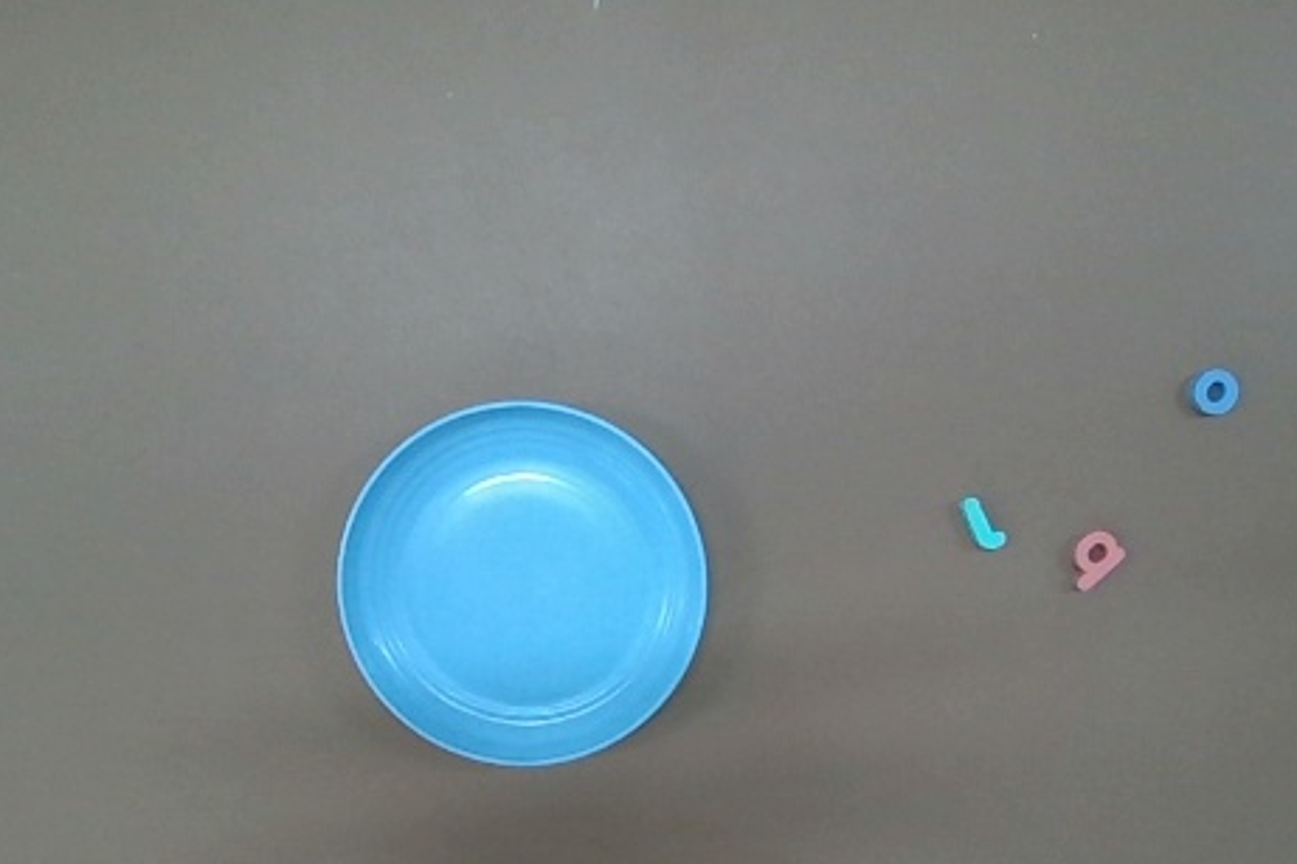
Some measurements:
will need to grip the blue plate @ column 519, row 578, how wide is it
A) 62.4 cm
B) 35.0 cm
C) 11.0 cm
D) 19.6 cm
D
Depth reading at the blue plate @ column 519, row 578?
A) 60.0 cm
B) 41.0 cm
A
